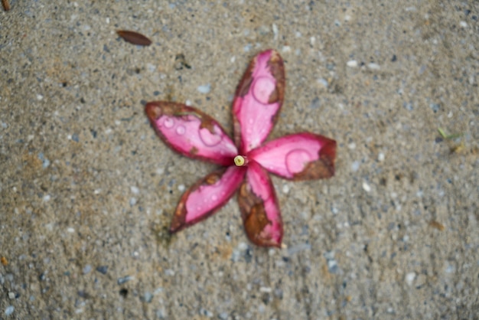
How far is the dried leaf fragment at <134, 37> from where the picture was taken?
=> 0.273 meters.
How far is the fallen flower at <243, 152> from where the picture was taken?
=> 0.252 meters.
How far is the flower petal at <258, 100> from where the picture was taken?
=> 0.258 meters.
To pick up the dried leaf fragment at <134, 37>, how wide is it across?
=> 0.004 meters.
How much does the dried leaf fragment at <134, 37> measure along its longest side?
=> 0.014 meters.
